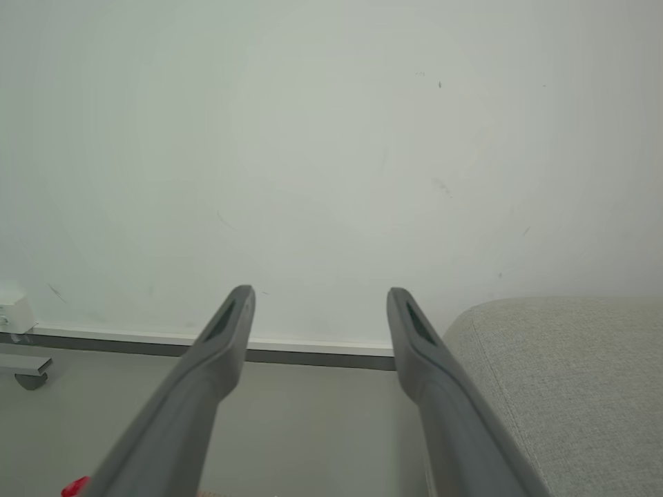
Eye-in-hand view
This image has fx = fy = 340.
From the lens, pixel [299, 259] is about 704 mm away.
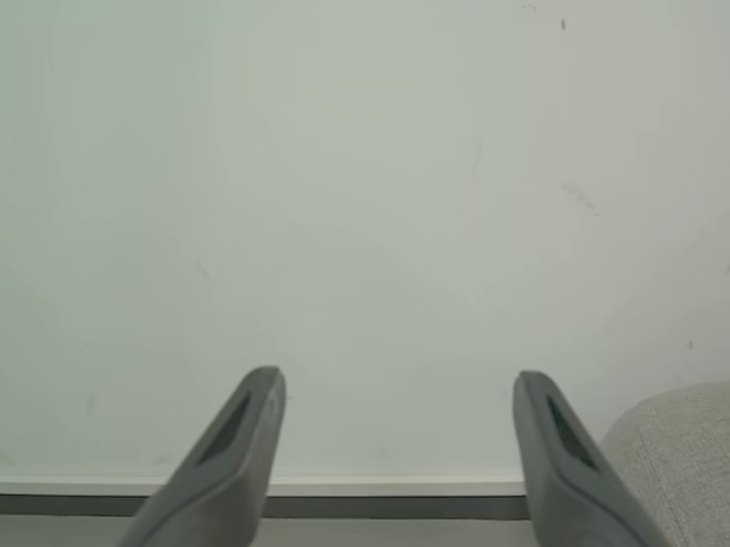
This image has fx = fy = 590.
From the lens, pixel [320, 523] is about 795 mm away.
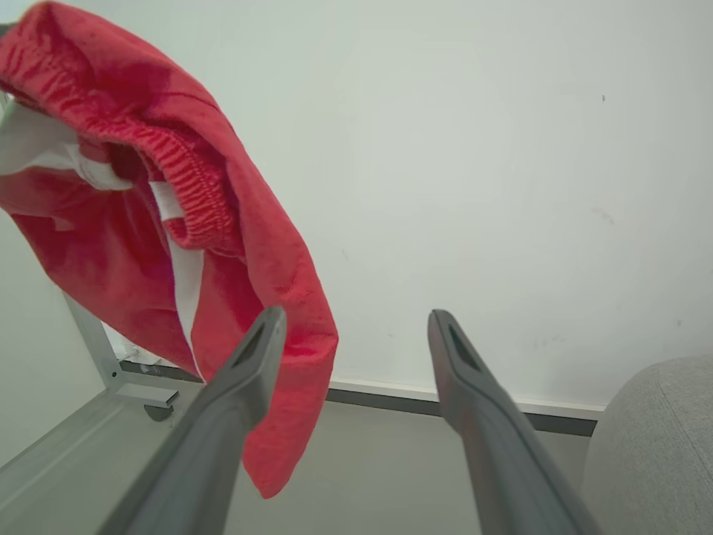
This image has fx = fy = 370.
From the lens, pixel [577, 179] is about 535 mm away.
